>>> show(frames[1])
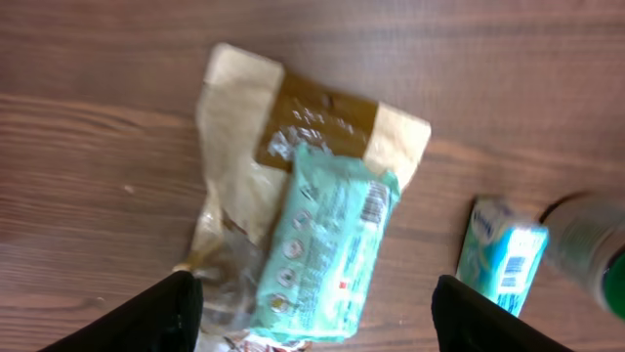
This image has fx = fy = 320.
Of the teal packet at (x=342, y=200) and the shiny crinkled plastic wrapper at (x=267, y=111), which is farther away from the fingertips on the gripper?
shiny crinkled plastic wrapper
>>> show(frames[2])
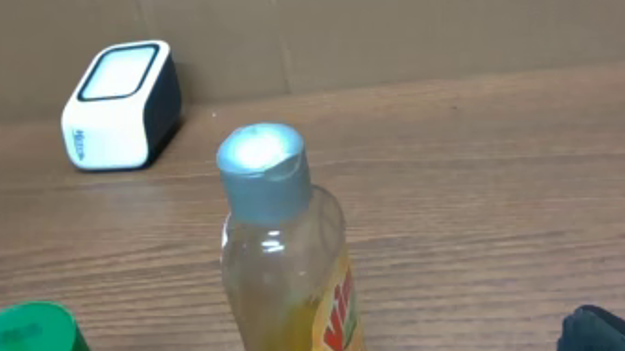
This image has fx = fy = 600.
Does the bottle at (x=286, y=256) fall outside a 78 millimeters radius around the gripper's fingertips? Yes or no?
Yes
